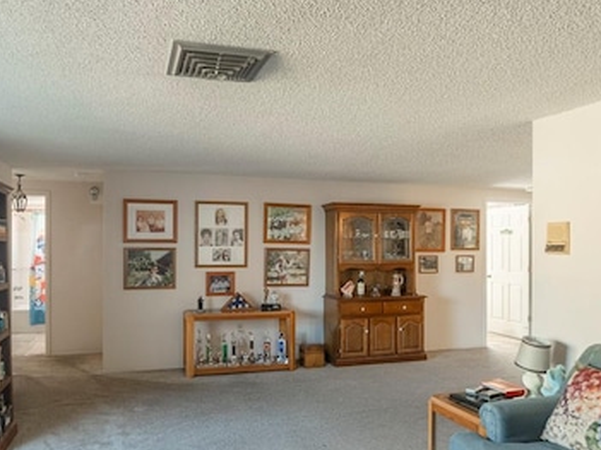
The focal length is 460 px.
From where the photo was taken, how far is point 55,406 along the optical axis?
387 cm

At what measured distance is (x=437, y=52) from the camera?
7.36 ft

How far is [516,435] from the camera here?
90.3 inches

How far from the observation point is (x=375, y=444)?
3.20m

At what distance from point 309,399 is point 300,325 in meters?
1.65

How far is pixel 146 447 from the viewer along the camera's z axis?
3.06 meters

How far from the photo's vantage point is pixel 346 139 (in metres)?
3.88

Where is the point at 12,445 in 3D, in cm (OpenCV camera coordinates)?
(-208, 160, 302)

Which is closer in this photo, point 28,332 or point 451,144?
point 451,144

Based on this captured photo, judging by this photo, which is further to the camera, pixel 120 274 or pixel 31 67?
pixel 120 274

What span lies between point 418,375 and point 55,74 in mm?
4523

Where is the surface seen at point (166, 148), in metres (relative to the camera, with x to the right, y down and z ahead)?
(-1.21, -0.67, 4.12)

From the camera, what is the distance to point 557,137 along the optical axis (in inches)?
129

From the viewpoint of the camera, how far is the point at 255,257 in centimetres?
574

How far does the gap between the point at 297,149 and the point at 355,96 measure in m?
1.43

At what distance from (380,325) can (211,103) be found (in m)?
3.84

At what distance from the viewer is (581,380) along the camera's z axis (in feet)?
7.67

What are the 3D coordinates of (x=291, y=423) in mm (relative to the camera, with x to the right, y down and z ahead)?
(-77, 1640, 3590)

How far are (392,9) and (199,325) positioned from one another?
14.3 ft

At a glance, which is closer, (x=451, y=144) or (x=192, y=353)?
(x=451, y=144)

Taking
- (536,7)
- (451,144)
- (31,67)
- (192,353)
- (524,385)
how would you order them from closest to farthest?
(536,7) < (31,67) < (524,385) < (451,144) < (192,353)

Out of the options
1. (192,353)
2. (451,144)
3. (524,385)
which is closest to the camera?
(524,385)

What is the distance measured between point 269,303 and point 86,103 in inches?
133
